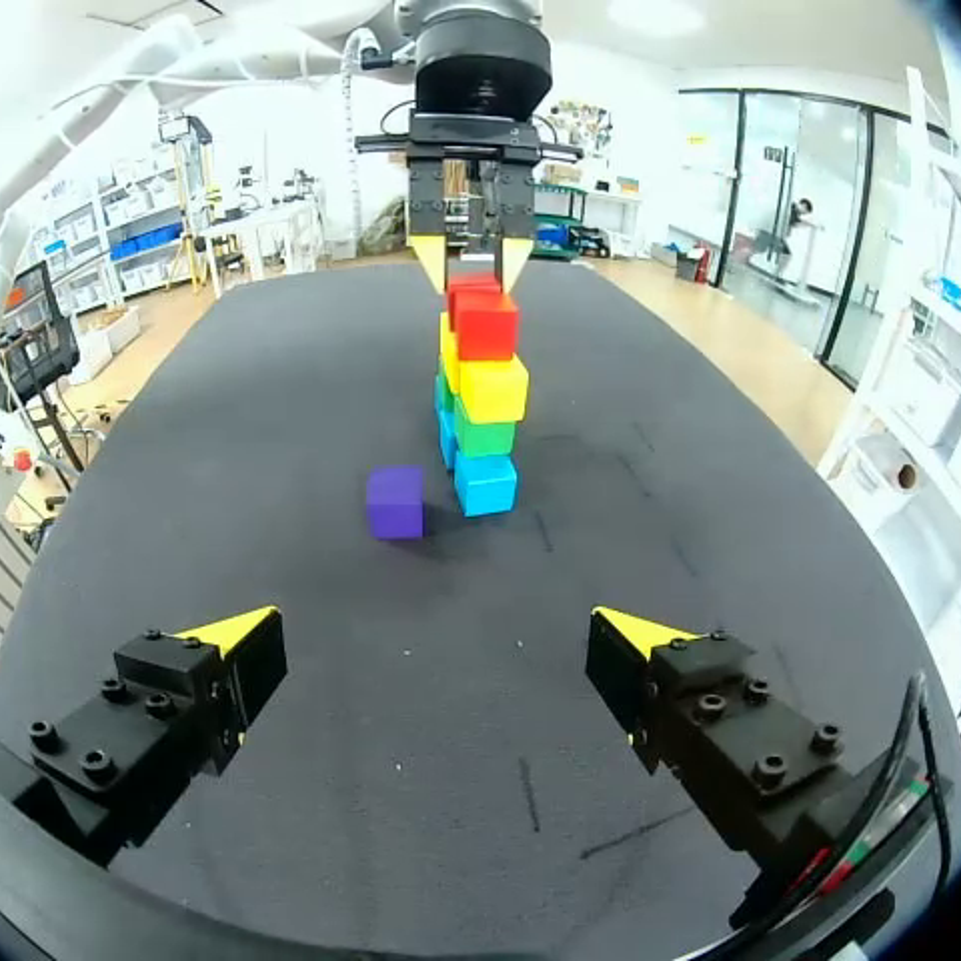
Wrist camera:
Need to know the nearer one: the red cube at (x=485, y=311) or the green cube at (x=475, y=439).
red cube
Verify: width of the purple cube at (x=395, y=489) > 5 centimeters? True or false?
false
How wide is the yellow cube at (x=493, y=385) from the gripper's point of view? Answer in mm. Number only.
36
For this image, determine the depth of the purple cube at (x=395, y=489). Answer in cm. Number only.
23.2
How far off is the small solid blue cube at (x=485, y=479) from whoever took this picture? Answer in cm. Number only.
24.1
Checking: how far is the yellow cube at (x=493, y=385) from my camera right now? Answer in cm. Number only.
21.6
